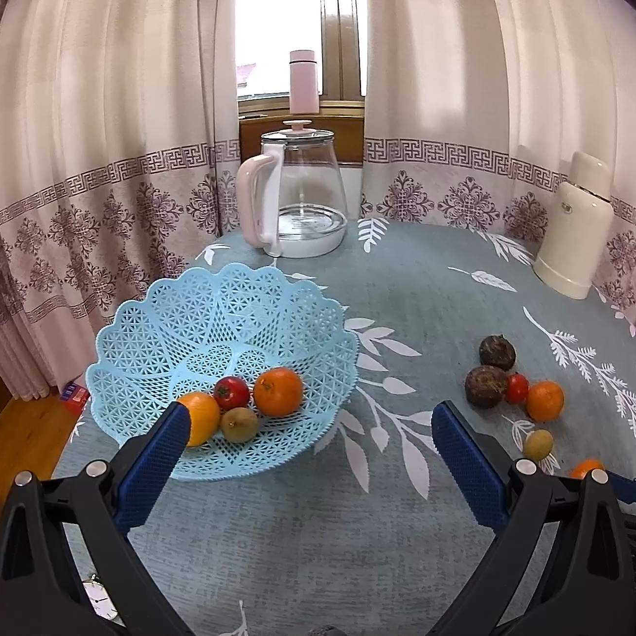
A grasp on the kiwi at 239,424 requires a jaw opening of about 2.9 cm.
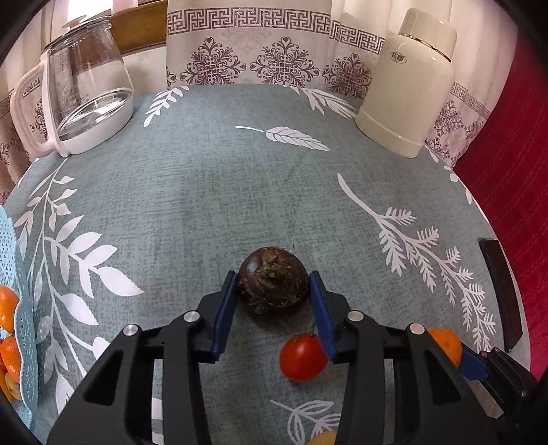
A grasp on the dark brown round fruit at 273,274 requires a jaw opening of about 3.9 cm.
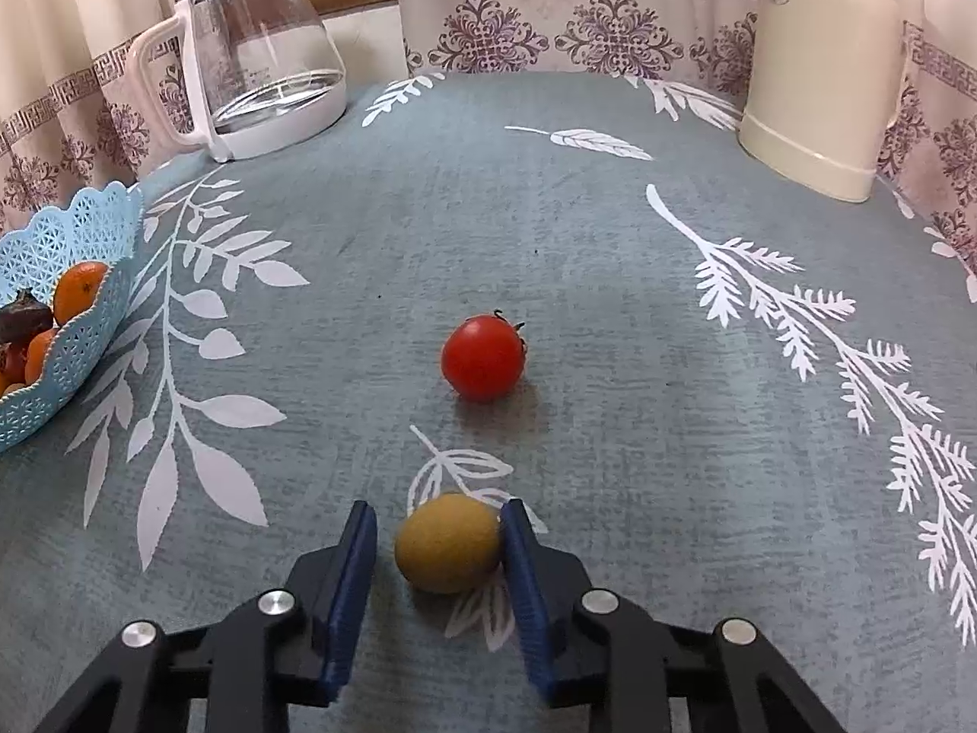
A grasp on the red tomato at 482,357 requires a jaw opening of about 2.7 cm.
